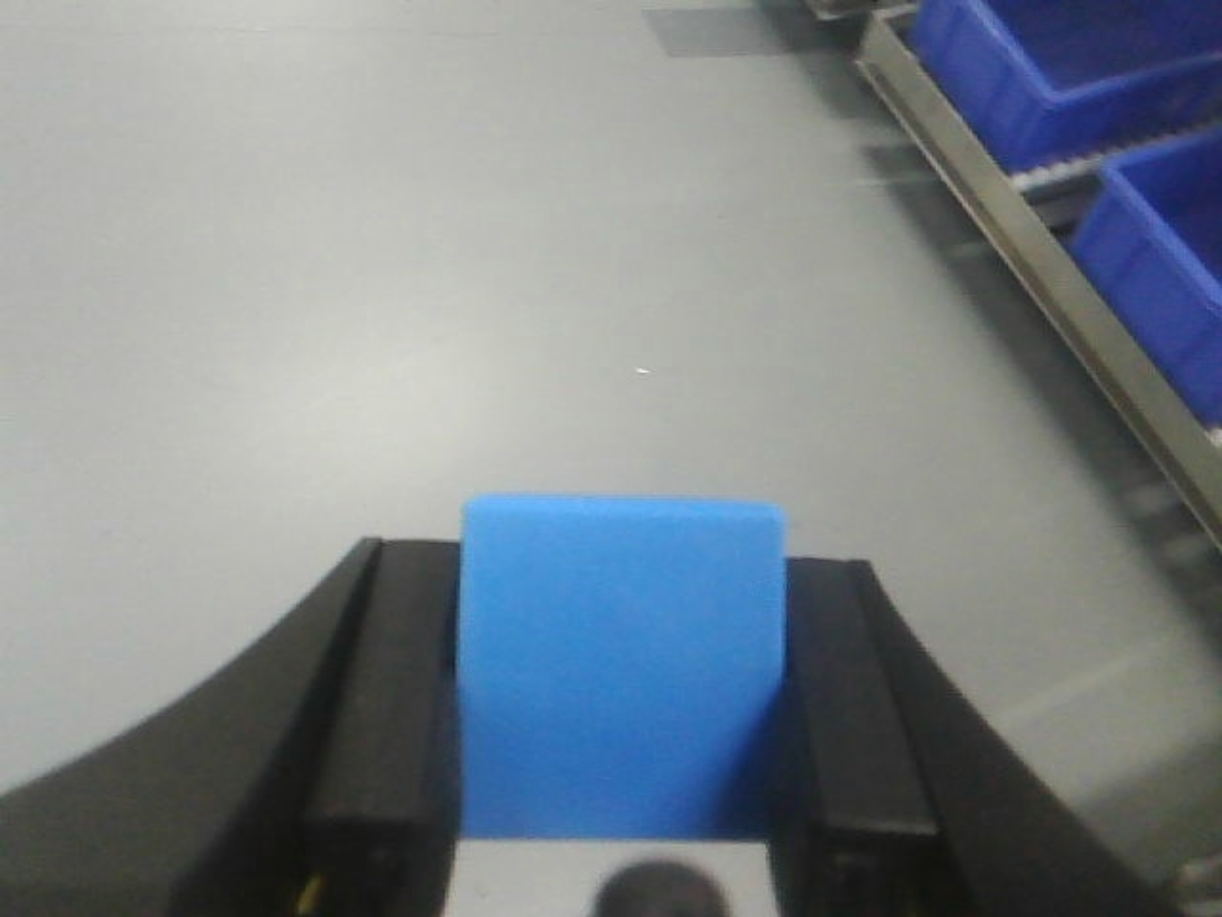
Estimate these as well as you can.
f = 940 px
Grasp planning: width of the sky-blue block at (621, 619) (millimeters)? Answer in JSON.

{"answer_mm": 34}

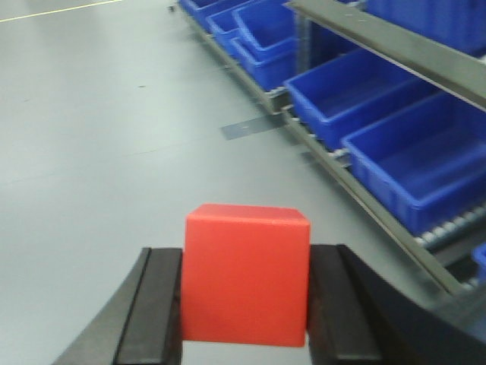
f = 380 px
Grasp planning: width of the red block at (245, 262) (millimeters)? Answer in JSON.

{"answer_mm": 35}

